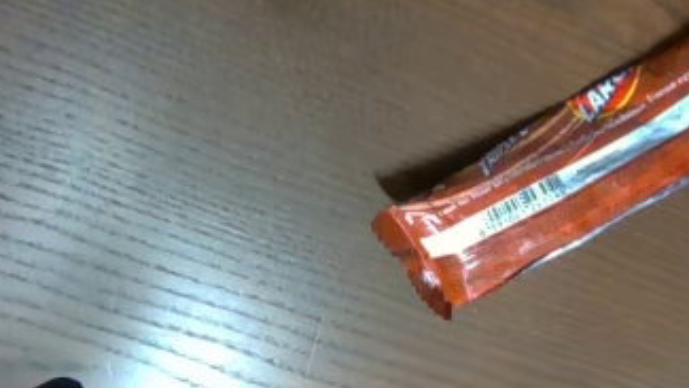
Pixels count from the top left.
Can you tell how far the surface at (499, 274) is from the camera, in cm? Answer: 24.4 cm or so.
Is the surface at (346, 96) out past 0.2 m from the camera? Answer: yes
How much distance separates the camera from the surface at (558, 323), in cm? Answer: I'd estimate 28.3 cm.
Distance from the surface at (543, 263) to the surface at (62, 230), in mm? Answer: Somewhere around 179 mm.
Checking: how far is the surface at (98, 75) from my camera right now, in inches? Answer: 9.0 in, roughly.
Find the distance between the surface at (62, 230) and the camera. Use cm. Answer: Maybe 24.4 cm.
